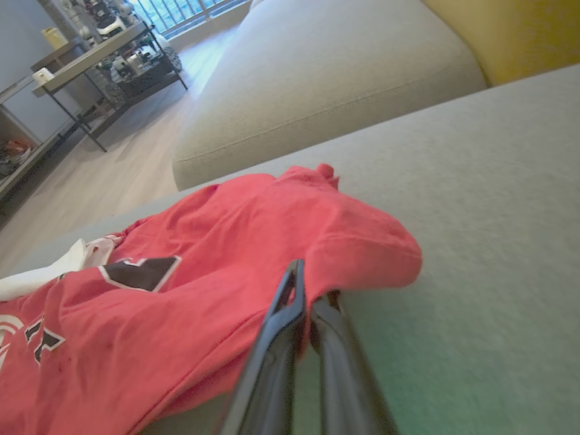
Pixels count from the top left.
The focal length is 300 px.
### Estimate how far from the lens point column 264, row 284 is.
13.4 cm.

### Point column 118, row 86: more than 390 cm from the lens or not? Return a boolean.
False

### depth check: point column 44, row 28 vs point column 60, row 174, which is farther
Point column 44, row 28.

### what is distance between point column 492, row 172 and point column 60, row 174
244.6 cm.

### What distance is point column 492, row 172 from the camera at?
19.5 cm.

### Could you work out the distance between point column 492, row 106 and point column 498, row 173?
9.1 cm.

